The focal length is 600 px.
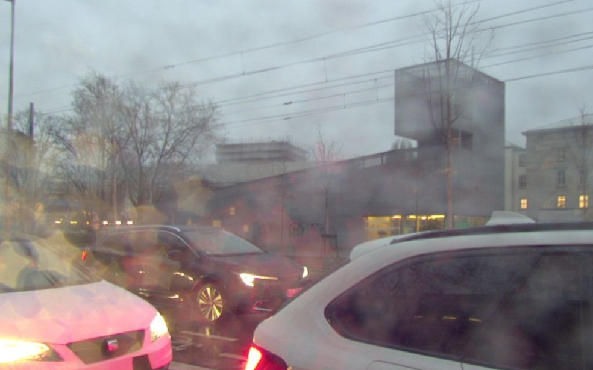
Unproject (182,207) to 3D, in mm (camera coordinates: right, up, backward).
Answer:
(-11819, -2339, -62011)

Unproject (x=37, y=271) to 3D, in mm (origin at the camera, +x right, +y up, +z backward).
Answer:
(-2728, -882, -6204)

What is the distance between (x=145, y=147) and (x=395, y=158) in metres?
36.0

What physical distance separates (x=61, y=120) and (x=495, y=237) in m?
66.6

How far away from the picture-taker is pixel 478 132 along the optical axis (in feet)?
152

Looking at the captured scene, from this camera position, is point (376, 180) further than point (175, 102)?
No

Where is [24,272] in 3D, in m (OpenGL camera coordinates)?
(-2.77, -0.86, -5.99)

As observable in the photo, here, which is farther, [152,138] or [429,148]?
[152,138]

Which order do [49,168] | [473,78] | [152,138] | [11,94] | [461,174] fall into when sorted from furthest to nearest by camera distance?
[152,138]
[49,168]
[461,174]
[11,94]
[473,78]

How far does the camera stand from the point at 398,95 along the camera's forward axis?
151ft

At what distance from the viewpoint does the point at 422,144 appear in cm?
4821

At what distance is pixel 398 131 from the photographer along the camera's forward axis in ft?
150

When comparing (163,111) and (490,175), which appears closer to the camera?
(490,175)

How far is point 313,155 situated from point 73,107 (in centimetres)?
4589

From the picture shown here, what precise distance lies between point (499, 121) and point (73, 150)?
143ft

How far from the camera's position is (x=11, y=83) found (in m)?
19.4

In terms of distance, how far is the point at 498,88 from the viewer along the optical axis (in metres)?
49.4

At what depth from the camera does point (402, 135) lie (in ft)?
149

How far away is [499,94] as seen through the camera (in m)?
49.5

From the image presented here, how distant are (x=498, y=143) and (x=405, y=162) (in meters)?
9.22

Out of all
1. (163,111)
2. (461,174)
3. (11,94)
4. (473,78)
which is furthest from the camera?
(163,111)

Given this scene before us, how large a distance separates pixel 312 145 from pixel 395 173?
20496 mm

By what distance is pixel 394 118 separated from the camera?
45.9m
